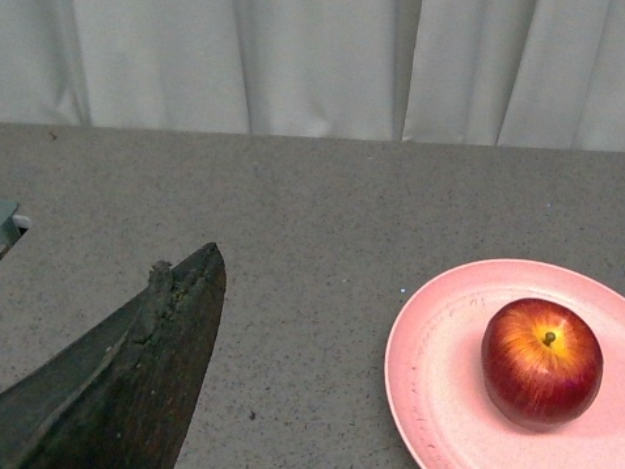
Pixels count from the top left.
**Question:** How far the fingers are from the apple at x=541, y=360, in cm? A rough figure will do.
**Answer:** About 27 centimeters.

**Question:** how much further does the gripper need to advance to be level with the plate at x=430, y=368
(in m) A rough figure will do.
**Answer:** About 0.19 meters.

